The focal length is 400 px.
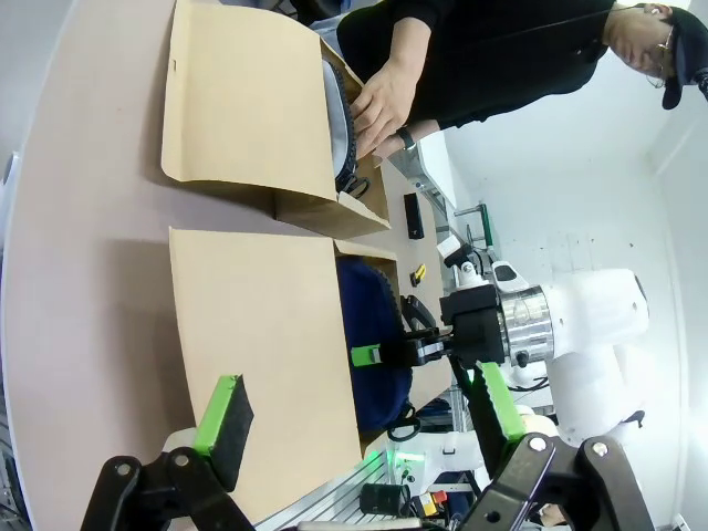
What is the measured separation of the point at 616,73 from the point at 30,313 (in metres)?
3.366

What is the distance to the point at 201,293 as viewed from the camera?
0.269 m

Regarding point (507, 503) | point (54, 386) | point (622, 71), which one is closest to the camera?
point (507, 503)

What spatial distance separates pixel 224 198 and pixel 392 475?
89.0cm

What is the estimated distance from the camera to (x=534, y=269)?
3.563m

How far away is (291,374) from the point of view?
33.5cm

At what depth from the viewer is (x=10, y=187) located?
193 mm

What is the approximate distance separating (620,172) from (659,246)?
0.837 metres

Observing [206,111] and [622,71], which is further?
[622,71]

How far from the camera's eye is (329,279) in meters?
0.404

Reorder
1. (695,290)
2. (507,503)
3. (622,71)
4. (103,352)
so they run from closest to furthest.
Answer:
(507,503), (103,352), (622,71), (695,290)

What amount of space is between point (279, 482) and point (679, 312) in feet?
13.208

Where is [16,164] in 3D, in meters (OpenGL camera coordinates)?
(-0.231, 0.073, -0.197)

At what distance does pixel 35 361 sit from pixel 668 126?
4.221 meters

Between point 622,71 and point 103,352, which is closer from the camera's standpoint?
point 103,352

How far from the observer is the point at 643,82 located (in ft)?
7.553

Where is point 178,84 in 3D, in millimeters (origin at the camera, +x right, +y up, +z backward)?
(-166, 177, -327)

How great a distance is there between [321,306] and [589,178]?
3964 millimetres

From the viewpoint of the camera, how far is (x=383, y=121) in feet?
1.951

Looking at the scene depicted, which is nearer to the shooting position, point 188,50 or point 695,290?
point 188,50

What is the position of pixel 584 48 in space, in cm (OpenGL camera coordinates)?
(49.0, 47.4, -65.8)

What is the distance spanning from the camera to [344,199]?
19.03 inches

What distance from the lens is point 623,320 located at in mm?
370
